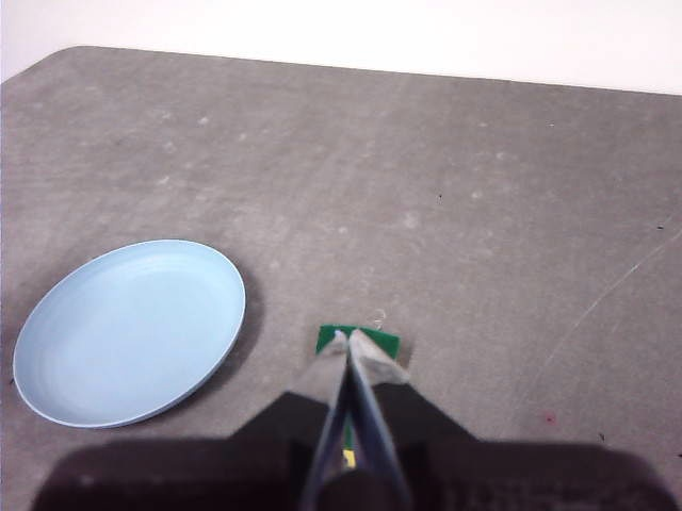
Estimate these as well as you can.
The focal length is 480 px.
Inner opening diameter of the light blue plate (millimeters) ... 192
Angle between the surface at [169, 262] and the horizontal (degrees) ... 28
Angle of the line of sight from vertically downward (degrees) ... 44
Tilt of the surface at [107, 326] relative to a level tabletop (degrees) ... 2
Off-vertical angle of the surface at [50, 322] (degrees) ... 62
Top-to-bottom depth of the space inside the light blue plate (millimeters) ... 19
